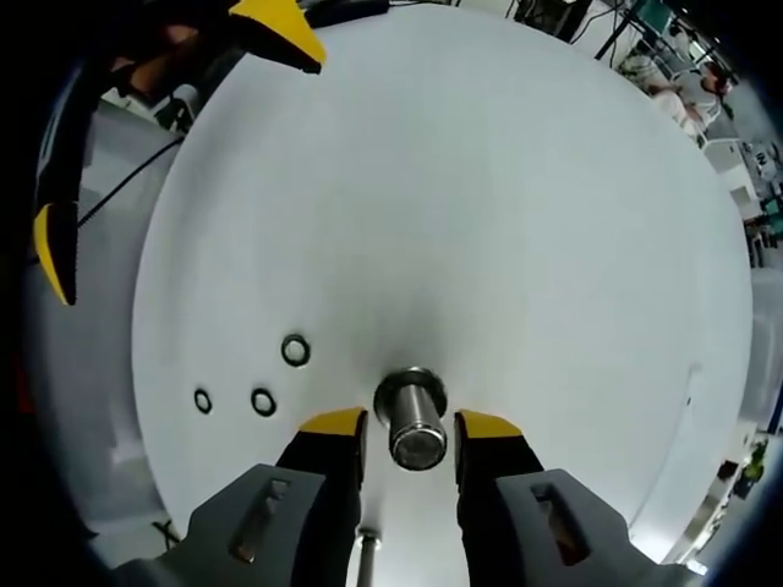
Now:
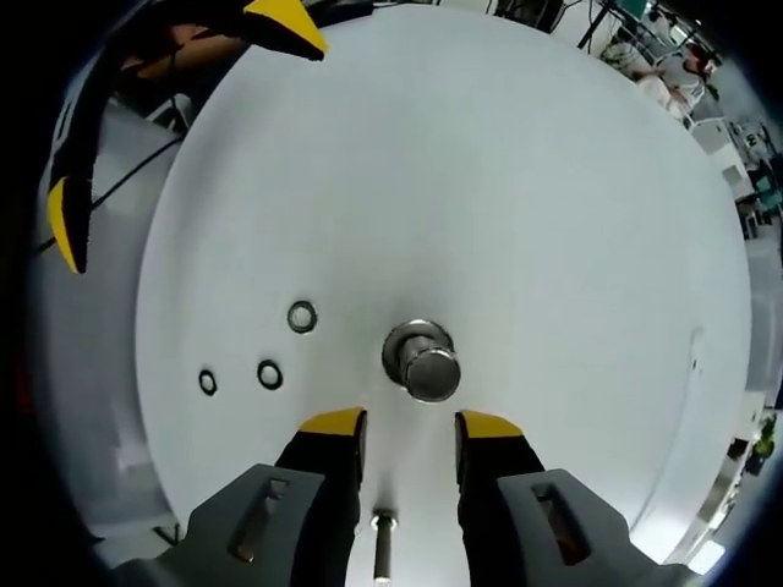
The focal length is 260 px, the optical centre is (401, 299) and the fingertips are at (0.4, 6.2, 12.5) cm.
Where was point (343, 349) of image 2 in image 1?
[337, 379]
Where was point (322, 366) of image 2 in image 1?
[316, 395]
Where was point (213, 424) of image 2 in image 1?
[209, 441]
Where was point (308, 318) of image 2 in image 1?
[301, 352]
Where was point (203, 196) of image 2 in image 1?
[201, 205]
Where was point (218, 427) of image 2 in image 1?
[213, 444]
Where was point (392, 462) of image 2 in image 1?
[380, 490]
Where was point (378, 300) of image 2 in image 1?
[376, 330]
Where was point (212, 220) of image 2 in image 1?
[208, 233]
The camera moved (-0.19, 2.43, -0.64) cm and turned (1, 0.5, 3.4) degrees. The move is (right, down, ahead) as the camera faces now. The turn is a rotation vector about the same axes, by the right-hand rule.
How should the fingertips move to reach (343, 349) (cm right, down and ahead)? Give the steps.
Match in image 1: (337, 379)
Lens distortion: too large to triangulate
Depth by eye: about 14.1 cm
Right of the camera = (x - centre x) * depth / focal length = (343 - 401) * 14.1 / 260 = -3.1 cm
Down from the camera = (y - centre y) * depth / focal length = (349 - 299) * 14.1 / 260 = 2.7 cm
Offset = (right, down, depth) - fingertips = (-3.1, 2.7, 14.1) - (0.4, 6.2, 12.5) = (-3.5, -3.5, 1.6) cm
Between the fingers? no
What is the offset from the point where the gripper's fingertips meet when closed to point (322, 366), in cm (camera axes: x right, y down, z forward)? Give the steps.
Match in image 1: (316, 395)
Lens distortion: too large to triangulate
Depth by eye: about 14.0 cm
Right of the camera: about -4.5 cm
Down from the camera: about 3.8 cm
Offset = (right, down, depth) - fingertips = (-4.5, 3.8, 14.0) - (0.4, 6.2, 12.5) = (-4.9, -2.4, 1.5) cm
Between the fingers? no
